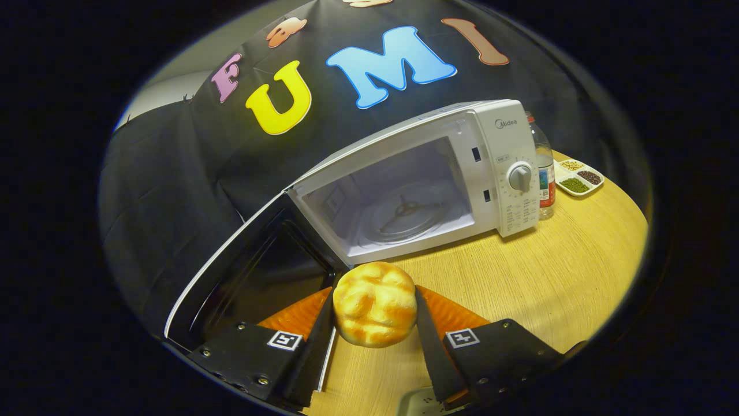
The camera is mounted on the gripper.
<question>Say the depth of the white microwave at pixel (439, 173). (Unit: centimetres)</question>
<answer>Somewhere near 46.6 centimetres.</answer>
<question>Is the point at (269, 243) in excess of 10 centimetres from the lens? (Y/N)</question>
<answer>Y</answer>
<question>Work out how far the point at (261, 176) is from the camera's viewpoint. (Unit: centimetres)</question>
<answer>About 72.2 centimetres from the camera.</answer>
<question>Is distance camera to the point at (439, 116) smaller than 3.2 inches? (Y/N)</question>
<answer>N</answer>
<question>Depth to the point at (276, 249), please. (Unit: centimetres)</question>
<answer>I'd estimate 24.3 centimetres.</answer>
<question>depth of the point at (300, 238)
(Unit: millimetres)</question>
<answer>The point at (300, 238) sits about 299 millimetres away.</answer>
